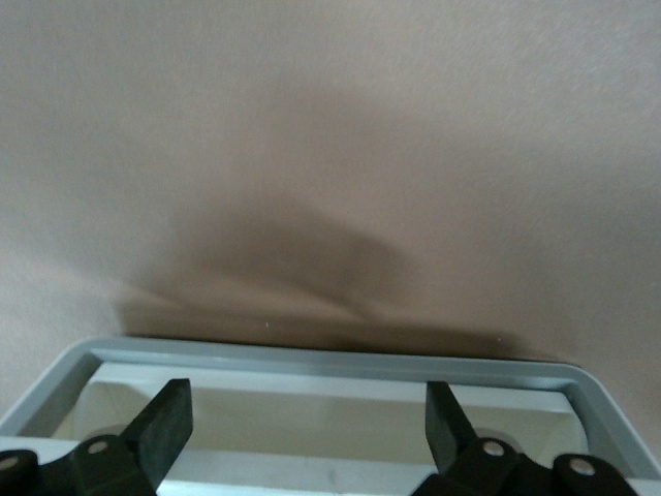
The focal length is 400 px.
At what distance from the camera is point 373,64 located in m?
0.151

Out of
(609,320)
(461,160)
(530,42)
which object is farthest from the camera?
(609,320)

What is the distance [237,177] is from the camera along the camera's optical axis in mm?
180

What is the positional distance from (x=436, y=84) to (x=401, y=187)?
44mm

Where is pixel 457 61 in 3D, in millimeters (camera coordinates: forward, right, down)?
(148, 46, -71)

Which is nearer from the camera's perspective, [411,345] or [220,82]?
[220,82]

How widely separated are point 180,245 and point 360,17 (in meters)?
0.133

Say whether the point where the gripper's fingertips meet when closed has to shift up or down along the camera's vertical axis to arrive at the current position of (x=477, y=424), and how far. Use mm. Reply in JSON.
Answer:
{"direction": "down", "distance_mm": 29}

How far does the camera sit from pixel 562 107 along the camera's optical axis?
15.3 cm

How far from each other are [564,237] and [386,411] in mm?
122

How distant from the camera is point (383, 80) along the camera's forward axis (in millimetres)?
154

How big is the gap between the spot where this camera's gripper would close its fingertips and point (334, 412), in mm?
52

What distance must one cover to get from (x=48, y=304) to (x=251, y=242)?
0.438 ft

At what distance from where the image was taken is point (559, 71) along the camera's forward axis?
0.147 m

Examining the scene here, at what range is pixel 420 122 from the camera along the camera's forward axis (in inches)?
6.32

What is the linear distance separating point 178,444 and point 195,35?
150 millimetres

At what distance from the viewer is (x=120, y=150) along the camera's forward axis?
178 millimetres

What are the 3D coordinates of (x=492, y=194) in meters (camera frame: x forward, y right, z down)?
(0.173, 0.069, -0.025)

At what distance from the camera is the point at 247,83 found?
159mm

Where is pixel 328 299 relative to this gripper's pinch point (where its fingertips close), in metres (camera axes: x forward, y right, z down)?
(0.046, 0.008, -0.038)

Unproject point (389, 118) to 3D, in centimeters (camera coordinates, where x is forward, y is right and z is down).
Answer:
(16.1, 2.3, -5.4)

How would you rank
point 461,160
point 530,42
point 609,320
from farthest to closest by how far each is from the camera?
1. point 609,320
2. point 461,160
3. point 530,42

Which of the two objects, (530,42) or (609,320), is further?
(609,320)

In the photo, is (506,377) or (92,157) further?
(506,377)

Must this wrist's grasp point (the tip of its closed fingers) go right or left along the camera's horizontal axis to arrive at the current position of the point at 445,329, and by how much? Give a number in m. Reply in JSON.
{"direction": "right", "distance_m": 0.070}

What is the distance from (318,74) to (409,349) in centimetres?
14.9

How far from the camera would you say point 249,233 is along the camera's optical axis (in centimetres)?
19.4
